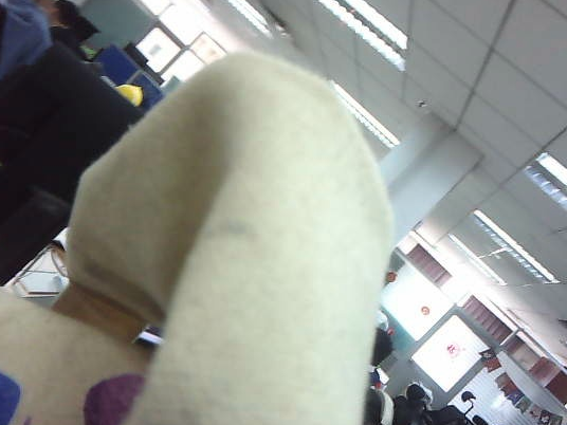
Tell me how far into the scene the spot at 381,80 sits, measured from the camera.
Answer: Seen from the camera, the spot at 381,80 lies at a depth of 14 ft.
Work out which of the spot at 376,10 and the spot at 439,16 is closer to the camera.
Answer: Of the spot at 376,10 and the spot at 439,16, the shallower in depth is the spot at 439,16.
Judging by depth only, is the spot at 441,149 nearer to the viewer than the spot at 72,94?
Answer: no
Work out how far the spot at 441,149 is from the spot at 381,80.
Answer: The segment joining the spot at 441,149 and the spot at 381,80 has a length of 3 ft.
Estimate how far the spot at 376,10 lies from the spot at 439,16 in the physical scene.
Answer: Measured point to point, the spot at 439,16 and the spot at 376,10 are 2 ft apart.
